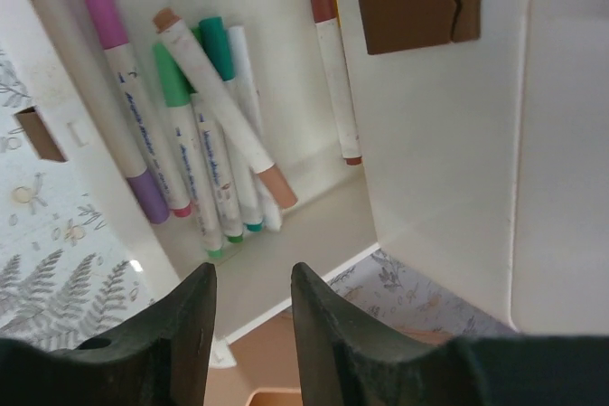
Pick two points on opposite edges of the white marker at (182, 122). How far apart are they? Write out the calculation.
Real size ≈ 12.4 cm
Opposite edges: (165, 49), (215, 257)
Size in the image = sqrt((215 - 165)^2 + (257 - 49)^2) = 214 px
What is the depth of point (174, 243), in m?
0.247
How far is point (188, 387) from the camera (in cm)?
8.8
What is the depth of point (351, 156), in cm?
26.2
